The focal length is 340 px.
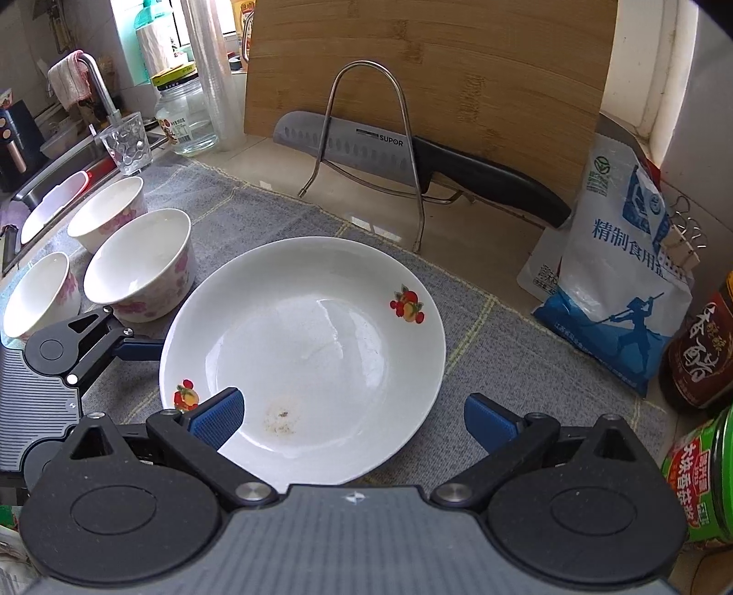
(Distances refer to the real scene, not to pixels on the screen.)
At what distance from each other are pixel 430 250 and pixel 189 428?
0.783 ft

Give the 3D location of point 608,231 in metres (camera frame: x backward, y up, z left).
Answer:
(-0.180, 0.056, -0.172)

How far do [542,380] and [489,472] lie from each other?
0.558 ft

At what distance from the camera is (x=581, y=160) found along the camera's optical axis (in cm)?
18.2

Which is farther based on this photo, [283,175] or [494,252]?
[283,175]

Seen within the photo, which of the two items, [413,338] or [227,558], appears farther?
[413,338]

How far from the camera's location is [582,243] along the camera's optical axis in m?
0.197

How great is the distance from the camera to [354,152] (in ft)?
0.914

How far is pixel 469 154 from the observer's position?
21.8cm

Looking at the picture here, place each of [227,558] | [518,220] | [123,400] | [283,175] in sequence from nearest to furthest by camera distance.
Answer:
[227,558], [123,400], [518,220], [283,175]

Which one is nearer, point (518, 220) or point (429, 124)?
point (429, 124)

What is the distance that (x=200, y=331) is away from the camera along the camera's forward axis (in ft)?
0.733

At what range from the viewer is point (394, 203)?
0.322 meters

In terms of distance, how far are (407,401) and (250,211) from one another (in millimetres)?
253

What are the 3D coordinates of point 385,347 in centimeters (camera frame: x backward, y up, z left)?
(-21.9, -2.2, -1.9)

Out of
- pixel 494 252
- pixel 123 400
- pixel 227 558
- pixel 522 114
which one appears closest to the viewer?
pixel 227 558

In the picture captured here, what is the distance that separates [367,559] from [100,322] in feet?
0.769

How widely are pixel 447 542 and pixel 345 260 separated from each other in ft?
0.706

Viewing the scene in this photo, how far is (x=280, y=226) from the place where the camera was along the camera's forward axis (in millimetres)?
311

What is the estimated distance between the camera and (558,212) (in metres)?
0.194

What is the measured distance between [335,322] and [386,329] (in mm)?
36

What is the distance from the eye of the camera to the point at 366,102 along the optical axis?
0.819ft

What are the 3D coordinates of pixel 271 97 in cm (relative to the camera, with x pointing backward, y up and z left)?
(-30.1, 22.9, 8.9)
